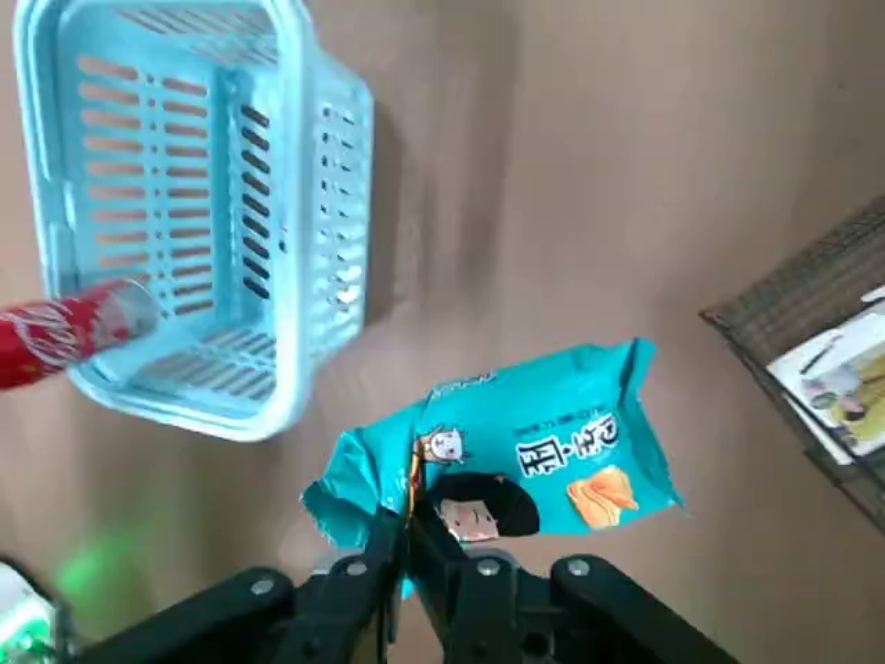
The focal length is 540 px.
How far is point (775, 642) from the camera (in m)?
0.568
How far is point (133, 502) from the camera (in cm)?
69.6
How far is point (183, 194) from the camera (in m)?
0.524
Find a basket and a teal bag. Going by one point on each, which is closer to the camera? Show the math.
Basket: pixel (198, 139), depth ≈ 51.8 cm
Teal bag: pixel (542, 446), depth ≈ 13.5 cm
Depths: 13.5 < 51.8
Closer: teal bag
